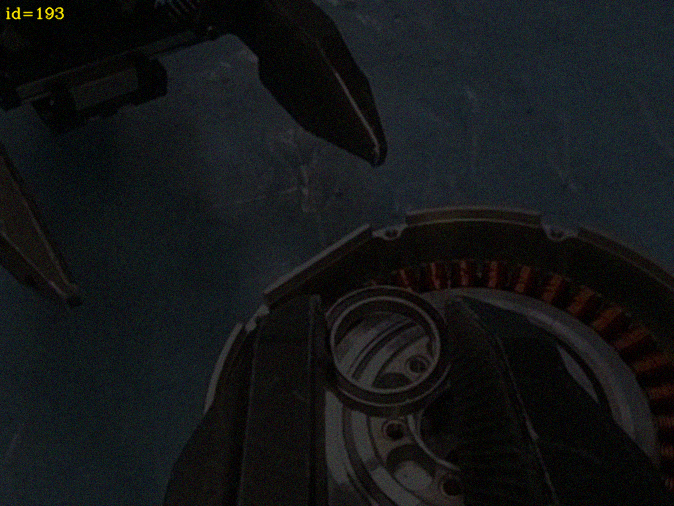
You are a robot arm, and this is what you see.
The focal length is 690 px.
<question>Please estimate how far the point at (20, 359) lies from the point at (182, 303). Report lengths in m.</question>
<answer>0.044 meters</answer>
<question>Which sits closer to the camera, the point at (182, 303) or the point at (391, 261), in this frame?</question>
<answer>the point at (391, 261)</answer>
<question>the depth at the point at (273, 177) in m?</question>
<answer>0.218 meters</answer>
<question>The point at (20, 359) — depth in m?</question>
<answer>0.176 meters</answer>
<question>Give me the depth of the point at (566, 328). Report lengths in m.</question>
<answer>0.127 meters</answer>
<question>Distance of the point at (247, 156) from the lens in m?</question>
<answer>0.226 meters</answer>
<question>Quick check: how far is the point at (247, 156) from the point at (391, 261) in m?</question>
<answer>0.098 meters</answer>
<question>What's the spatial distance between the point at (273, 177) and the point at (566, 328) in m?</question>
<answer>0.116 meters</answer>
